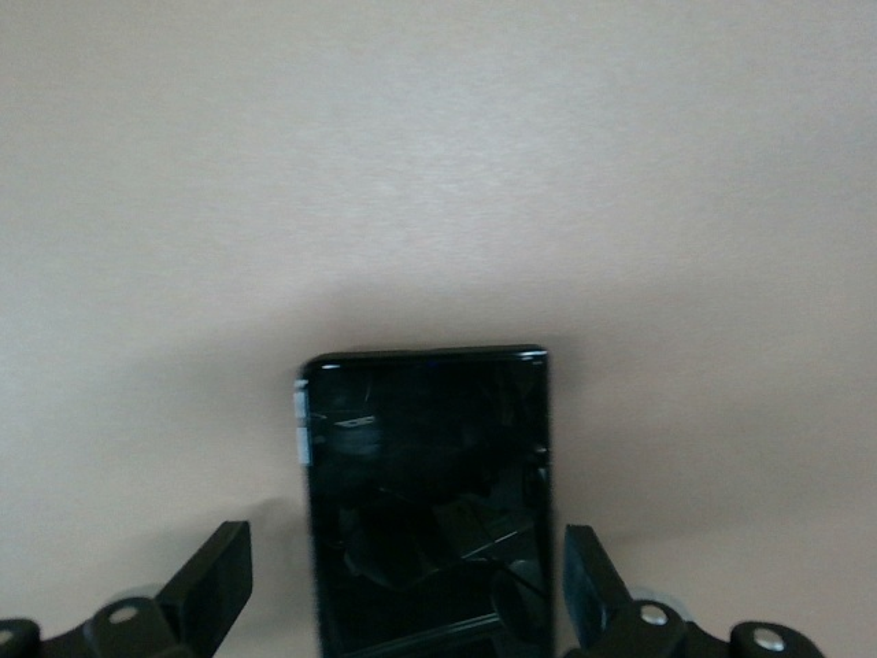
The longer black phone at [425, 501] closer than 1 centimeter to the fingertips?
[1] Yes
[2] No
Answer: 2
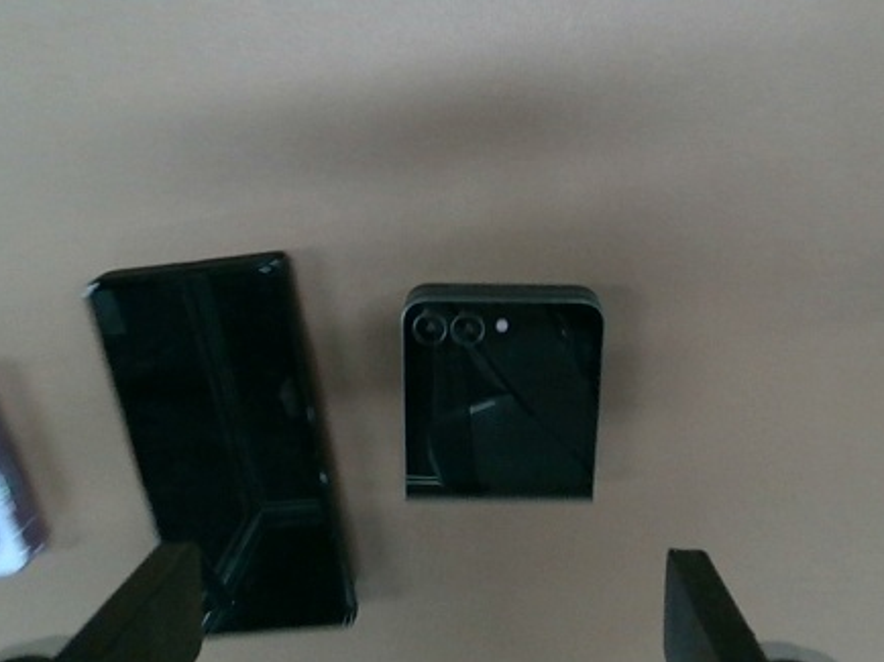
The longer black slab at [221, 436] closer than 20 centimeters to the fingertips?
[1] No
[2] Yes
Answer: 2
